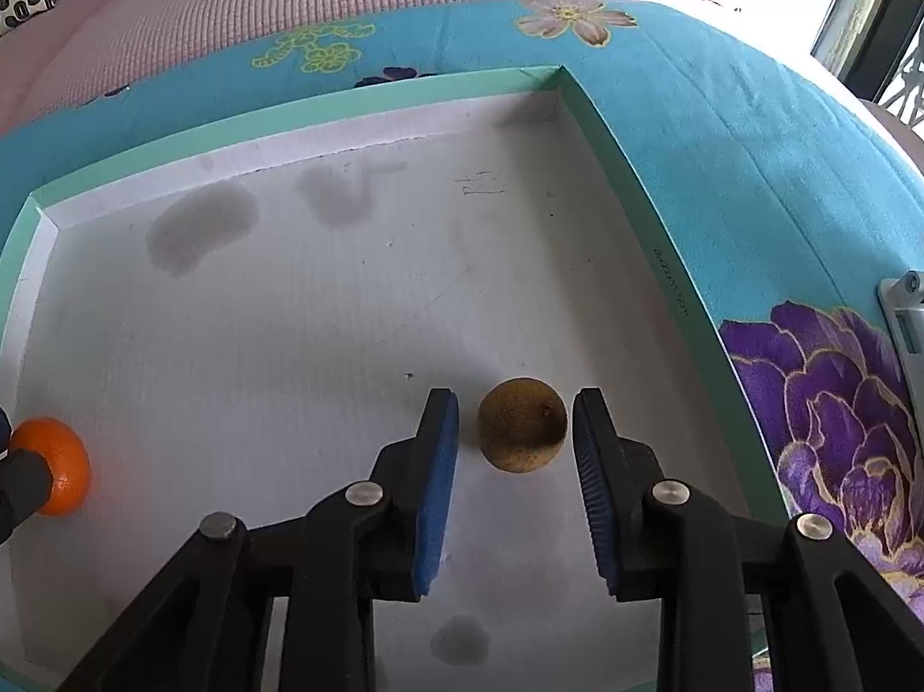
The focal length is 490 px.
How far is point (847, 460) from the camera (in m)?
0.136
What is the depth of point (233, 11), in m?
0.309
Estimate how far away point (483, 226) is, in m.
0.188
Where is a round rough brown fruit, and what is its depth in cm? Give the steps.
Pixel: (520, 414)
Endpoints: (522, 377), (522, 473)
Span in the image = 473 − 377 = 96 px
Physical span ≈ 2.5 cm
Depth = focal length × physical span ÷ span in the image = 490 × 2.5 ÷ 96 = 12.8 cm
